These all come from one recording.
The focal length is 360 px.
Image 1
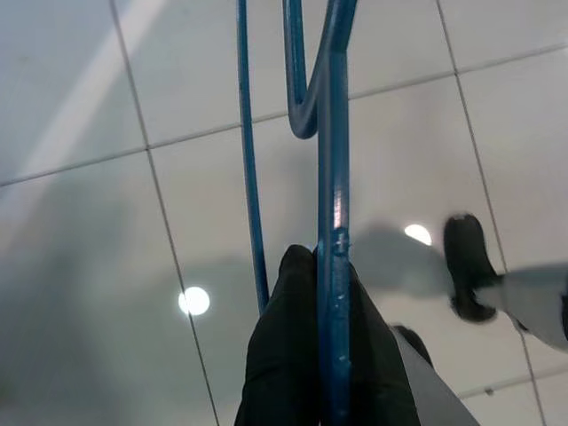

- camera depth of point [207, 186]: 66.9cm
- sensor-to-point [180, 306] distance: 66.7cm
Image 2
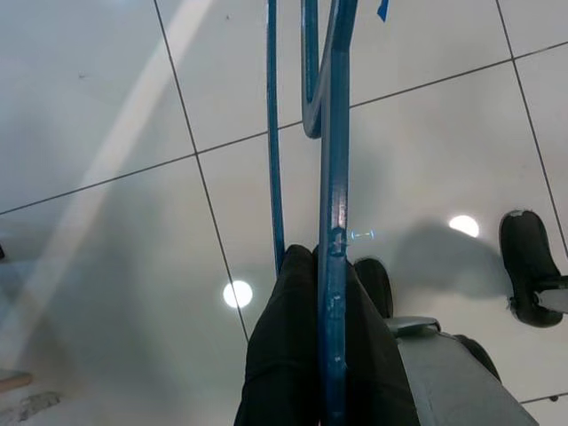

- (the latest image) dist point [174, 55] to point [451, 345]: 68.6cm
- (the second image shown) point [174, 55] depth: 69.8cm
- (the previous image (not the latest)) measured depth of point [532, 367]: 65.5cm
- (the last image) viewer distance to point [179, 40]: 69.7cm
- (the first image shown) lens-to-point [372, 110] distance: 66.0cm
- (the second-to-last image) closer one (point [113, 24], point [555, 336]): point [555, 336]
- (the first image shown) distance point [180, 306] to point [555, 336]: 56.7cm
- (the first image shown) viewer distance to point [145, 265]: 67.0cm
